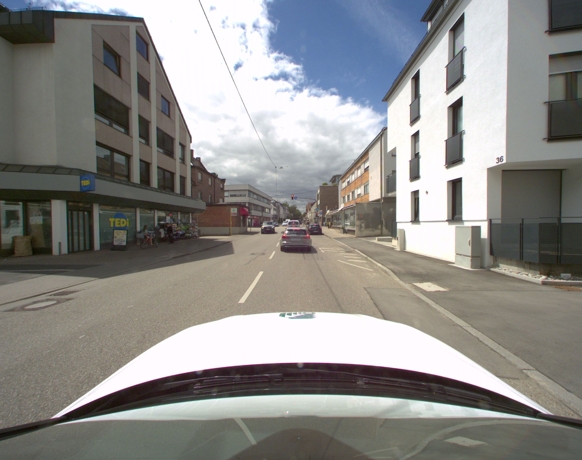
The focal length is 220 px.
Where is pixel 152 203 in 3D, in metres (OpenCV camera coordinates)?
(-9.49, -1.82, 15.41)

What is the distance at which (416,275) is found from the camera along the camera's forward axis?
6.57 meters

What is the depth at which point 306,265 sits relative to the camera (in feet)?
27.8

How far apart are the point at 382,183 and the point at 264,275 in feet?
61.7

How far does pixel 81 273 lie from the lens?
7.69 metres

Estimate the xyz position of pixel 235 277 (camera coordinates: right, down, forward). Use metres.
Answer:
(-1.64, 1.39, 6.64)

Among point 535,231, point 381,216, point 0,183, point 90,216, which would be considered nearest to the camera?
point 535,231

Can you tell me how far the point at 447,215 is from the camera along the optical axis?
8938 mm

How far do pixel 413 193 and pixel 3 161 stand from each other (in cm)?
1922

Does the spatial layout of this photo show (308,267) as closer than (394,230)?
Yes

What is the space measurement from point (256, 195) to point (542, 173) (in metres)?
71.9

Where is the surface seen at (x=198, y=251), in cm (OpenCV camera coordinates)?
(-584, 136, 1417)

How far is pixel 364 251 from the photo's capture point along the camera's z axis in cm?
1234

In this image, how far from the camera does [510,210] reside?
7.18 m

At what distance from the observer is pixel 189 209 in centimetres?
2072

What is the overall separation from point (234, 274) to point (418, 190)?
9.76 meters

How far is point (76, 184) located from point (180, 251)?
558cm

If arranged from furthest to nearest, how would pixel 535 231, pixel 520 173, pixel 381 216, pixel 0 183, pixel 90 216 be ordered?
pixel 381 216 > pixel 90 216 > pixel 0 183 > pixel 520 173 > pixel 535 231

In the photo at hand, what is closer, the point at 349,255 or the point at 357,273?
the point at 357,273

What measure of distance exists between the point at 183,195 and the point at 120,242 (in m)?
8.22

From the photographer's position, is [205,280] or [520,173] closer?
[205,280]

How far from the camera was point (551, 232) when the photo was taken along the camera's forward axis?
5.48m

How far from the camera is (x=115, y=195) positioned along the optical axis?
39.8 ft
